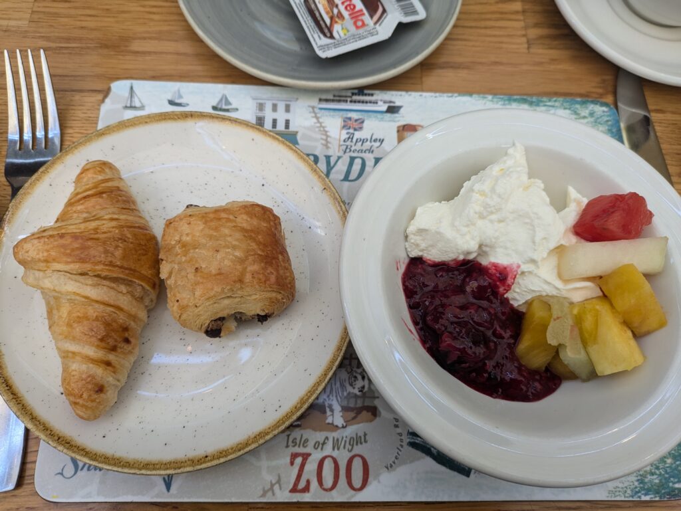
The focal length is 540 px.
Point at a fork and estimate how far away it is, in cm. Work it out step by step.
Position in the image: (25, 150)
Opposite edges: (12, 197), (29, 50)
Size in the image = sqrt((29 - 12)^2 + (197 - 50)^2) = 148 px
Actual size ≈ 8.0 cm
Distance from the camera = focal length * actual size / size in the image = 540 * 8.0 / 148 = 29.2 cm
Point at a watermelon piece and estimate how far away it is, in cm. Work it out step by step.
Position in the image: (613, 218)
Opposite edges: (572, 227), (649, 209)
Size in the image = sqrt((649 - 572)^2 + (227 - 209)^2) = 79 px
Actual size ≈ 3.3 cm
Distance from the camera = focal length * actual size / size in the image = 540 * 3.3 / 79 = 22.6 cm
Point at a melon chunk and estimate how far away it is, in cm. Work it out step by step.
Position in the image: (611, 256)
Opposite edges: (558, 263), (665, 251)
Size in the image = sqrt((665 - 558)^2 + (263 - 251)^2) = 108 px
Actual size ≈ 4.4 cm
Distance from the camera = focal length * actual size / size in the image = 540 * 4.4 / 108 = 22.0 cm
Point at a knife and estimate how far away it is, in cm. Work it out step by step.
Position in the image: (639, 122)
Opposite edges: (620, 69), (670, 183)
Size in the image = sqrt((670 - 620)^2 + (183 - 69)^2) = 124 px
Actual size ≈ 7.6 cm
Distance from the camera = focal length * actual size / size in the image = 540 * 7.6 / 124 = 33.1 cm
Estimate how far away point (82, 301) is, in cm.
24.1
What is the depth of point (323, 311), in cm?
25.5
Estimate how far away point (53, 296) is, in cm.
24.4
